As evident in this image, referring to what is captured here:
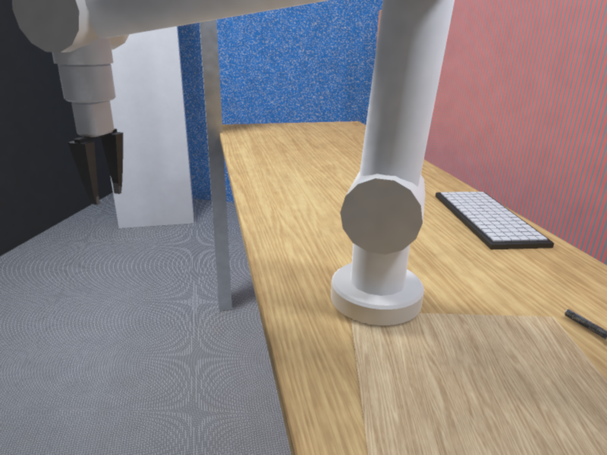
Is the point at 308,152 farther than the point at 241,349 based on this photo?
No

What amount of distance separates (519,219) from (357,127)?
1.094 m

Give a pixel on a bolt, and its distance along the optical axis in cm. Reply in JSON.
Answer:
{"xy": [586, 324], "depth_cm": 64.1}

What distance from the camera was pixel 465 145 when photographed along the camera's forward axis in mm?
1438

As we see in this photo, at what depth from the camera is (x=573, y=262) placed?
0.837 meters

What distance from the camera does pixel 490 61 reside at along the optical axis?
4.219 feet

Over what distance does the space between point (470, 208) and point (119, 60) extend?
7.544 feet

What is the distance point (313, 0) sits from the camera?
55.0cm

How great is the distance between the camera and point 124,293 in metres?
2.262

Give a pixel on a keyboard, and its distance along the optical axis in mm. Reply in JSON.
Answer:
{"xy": [492, 221], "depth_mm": 966}

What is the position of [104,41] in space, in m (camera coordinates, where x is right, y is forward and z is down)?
(-0.292, 0.657, -0.273)

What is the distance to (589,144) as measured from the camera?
0.977 meters

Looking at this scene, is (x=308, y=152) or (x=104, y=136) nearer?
(x=104, y=136)

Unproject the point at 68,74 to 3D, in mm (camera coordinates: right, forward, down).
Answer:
(-342, 653, -223)

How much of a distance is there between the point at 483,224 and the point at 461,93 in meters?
0.655

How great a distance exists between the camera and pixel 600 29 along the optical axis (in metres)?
0.930

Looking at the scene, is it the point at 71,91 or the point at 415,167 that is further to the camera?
the point at 71,91

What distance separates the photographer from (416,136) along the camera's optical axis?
22.09 inches

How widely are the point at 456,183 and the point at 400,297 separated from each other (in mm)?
709
